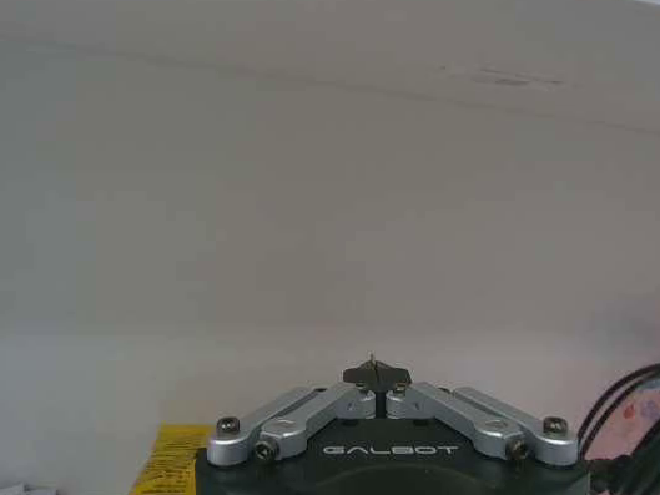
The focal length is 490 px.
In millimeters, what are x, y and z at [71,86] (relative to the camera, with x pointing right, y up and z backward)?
(-182, 114, -354)

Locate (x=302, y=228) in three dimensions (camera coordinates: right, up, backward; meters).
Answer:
(-0.022, 0.015, -0.401)

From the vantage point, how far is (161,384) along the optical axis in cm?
39.8

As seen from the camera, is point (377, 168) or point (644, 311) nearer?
point (377, 168)

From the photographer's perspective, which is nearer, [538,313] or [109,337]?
[109,337]

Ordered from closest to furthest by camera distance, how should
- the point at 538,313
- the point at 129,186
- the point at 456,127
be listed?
the point at 129,186, the point at 456,127, the point at 538,313

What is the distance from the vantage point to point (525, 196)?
435 mm

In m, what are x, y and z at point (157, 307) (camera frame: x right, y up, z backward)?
(-0.136, -0.048, -0.391)

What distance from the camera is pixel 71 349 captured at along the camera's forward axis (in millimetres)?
382

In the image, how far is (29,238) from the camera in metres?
0.365

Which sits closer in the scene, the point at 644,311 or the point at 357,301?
the point at 357,301

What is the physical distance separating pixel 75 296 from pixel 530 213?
38.8 centimetres

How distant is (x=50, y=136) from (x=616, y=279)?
0.507 meters

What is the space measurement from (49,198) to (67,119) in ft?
0.195

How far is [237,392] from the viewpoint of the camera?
16.14 inches

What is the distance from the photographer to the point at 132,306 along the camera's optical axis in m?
0.386

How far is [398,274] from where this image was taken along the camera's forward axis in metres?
0.423

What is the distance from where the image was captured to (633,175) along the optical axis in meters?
0.453

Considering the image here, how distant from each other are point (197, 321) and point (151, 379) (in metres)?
0.060

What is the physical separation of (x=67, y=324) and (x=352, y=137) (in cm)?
26.5

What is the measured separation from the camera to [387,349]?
0.430 meters

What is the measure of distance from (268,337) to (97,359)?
0.134m

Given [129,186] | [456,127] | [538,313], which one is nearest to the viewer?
[129,186]
